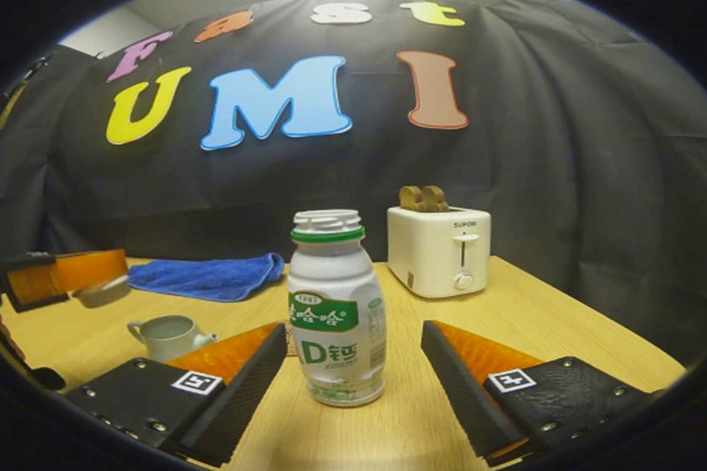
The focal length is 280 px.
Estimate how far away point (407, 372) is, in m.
0.226
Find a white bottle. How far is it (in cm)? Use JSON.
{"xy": [334, 289], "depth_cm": 14.3}
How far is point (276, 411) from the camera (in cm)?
18.3
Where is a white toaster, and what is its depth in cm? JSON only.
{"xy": [439, 241], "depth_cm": 36.3}
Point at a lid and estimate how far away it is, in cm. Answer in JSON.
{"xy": [323, 226], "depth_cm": 13.8}
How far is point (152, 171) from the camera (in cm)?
62.8
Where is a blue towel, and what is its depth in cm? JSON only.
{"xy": [218, 279], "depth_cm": 47.7}
